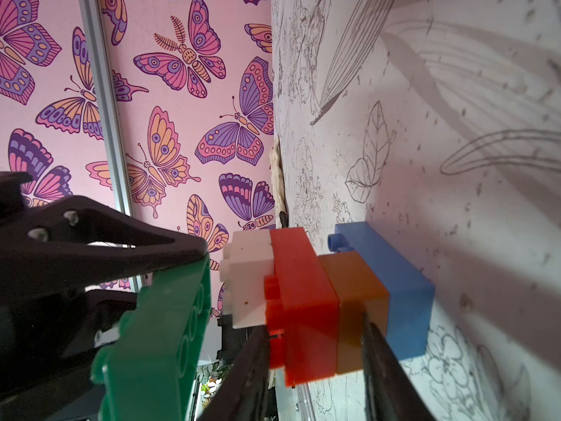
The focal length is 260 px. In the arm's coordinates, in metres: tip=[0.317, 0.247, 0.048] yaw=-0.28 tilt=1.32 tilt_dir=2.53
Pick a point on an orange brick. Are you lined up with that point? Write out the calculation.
Orange brick: pixel (361, 292)
Going straight down, the gripper lands at: (317, 340)
Gap right in the image ≈ 0.000 m
Gap up in the image ≈ 0.016 m
Image right, in the arm's axes = (cos(yaw), sin(yaw)) = (cos(-0.28), sin(-0.28)) = (0.961, -0.276)
Image up, in the arm's axes = (-sin(yaw), cos(yaw)) = (0.276, 0.961)
Move = gap right × image right + gap up × image up = 0.000 × (0.961, -0.276) + 0.016 × (0.276, 0.961) = (0.004, 0.015) m
Target = tip + move = (0.317, 0.247) + (0.004, 0.015) = (0.321, 0.262) m
Length of the move = √(0.004² + 0.015²) = 0.016 m
Lined up (within 0.02 m)? 0.016 < 0.02, so yes
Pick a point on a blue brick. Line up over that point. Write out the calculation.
Blue brick: pixel (410, 289)
Going straight down, the gripper lands at: (317, 340)
Gap right in the image ≈ 0.004 m
Gap up in the image ≈ 0.016 m
Image right, in the arm's axes = (cos(yaw), sin(yaw)) = (cos(-0.28), sin(-0.28)) = (0.961, -0.276)
Image up, in the arm's axes = (-sin(yaw), cos(yaw)) = (0.276, 0.961)
Move = gap right × image right + gap up × image up = 0.004 × (0.961, -0.276) + 0.016 × (0.276, 0.961) = (0.008, 0.014) m
Target = tip + move = (0.317, 0.247) + (0.008, 0.014) = (0.325, 0.261) m
Length of the move = √(0.008² + 0.014²) = 0.016 m
Lined up already (within 0.02 m)? 0.016 < 0.02, so yes
